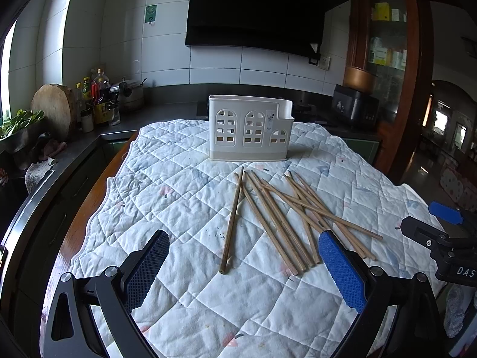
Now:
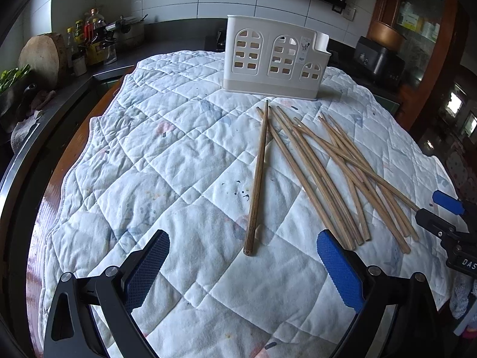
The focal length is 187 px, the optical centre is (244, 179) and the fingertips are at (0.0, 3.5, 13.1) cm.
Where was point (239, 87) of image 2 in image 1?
[221, 156]
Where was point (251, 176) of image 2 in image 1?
[226, 224]
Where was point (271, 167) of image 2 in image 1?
[242, 218]
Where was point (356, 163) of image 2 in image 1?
[313, 208]
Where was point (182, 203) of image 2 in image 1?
[179, 242]
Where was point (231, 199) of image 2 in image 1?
[212, 239]
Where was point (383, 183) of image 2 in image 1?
[339, 220]
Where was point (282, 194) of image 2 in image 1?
[248, 235]
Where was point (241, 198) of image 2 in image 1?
[219, 238]
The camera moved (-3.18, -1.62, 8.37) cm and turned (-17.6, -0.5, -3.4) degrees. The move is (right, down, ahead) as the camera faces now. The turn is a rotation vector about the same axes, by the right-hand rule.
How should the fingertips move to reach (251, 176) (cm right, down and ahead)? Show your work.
Match in image 1: (226, 224)
Lens distortion: small
With the camera's turn undone = (226, 224) rotated by (17.6, 0.5, 3.4) degrees = (227, 165)
Disparity in x = 227 - 251 = -24 px
Pixels from centre = 227 - 244 = -17 px
Depth = (focal length × move right - pixels from centre × move ahead) / disparity = (187 × (-3.18) - (-17) × 8.37) / (-24) = (-594.66 - (-142.29)) / (-24) = -452.37 / (-24) = 18.8 cm
Right of the camera = (x - centre x) × depth / focal length = (251 - 244) × 18.8 / 187 = 0.7 cm
Down from the camera = (y - centre y) × depth / focal length = (176 - 179) × 18.8 / 187 = -0.3 cm
From the fingertips = (right, down, depth) - fingertips = (0.7, -0.3, 18.8) - (0.0, 3.5, 13.1) = (0.7, -3.8, 5.7) cm
Would the fingertips close on that exact spot? no
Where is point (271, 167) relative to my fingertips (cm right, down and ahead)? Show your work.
Match in image 1: (242, 218)
Lens distortion: small
With the camera's turn undone = (242, 218) rotated by (17.6, 0.5, 3.4) degrees = (243, 160)
Disparity in x = 243 - 271 = -28 px
Pixels from centre = 243 - 244 = -1 px
Depth = (focal length × move right - pixels from centre × move ahead) / disparity = (187 × (-3.18) - (-1) × 8.37) / (-28) = (-594.66 - (-8.37)) / (-28) = -586.29 / (-28) = 20.9 cm
Right of the camera = (x - centre x) × depth / focal length = (271 - 244) × 20.9 / 187 = 3.0 cm
Down from the camera = (y - centre y) × depth / focal length = (167 - 179) × 20.9 / 187 = -1.3 cm
From the fingertips = (right, down, depth) - fingertips = (3.0, -1.3, 20.9) - (0.0, 3.5, 13.1) = (3.0, -4.8, 7.8) cm
Would the fingertips close on that exact spot? no
